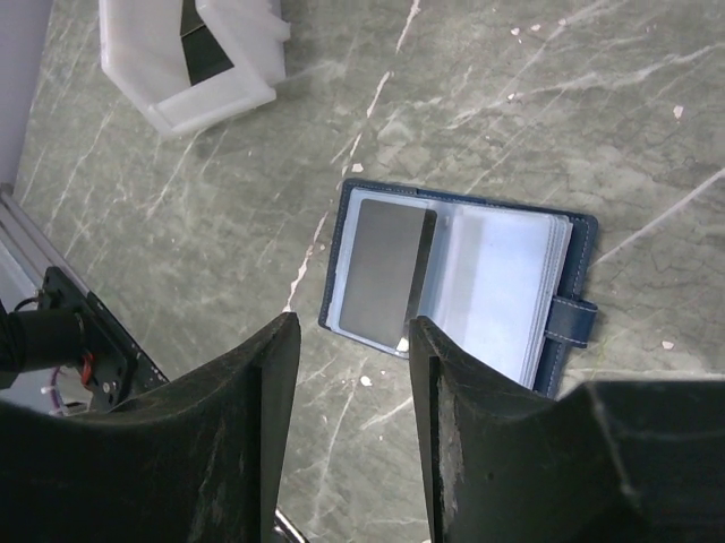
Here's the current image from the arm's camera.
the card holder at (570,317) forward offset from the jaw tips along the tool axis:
0.036 m
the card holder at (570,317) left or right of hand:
Right
